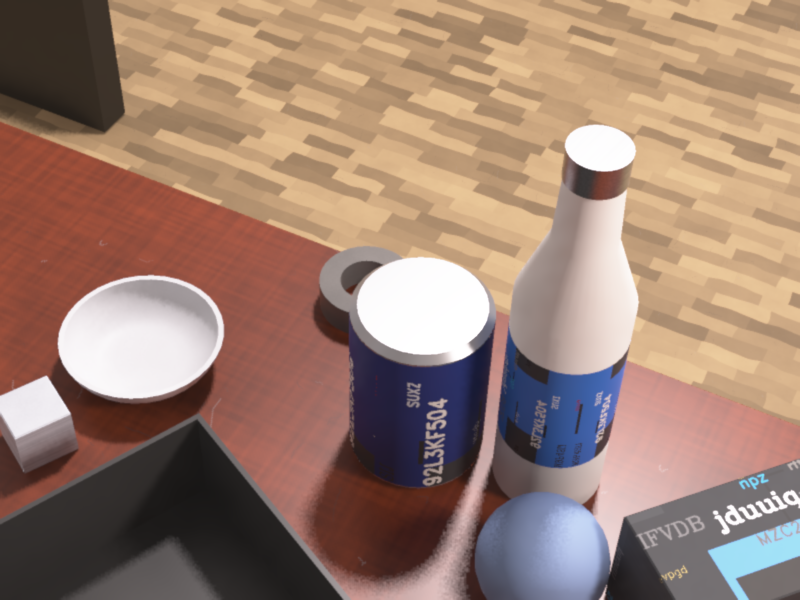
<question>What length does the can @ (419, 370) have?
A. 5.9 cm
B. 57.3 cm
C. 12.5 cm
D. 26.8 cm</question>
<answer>C.</answer>
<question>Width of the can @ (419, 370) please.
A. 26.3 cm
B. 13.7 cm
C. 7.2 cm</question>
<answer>C.</answer>
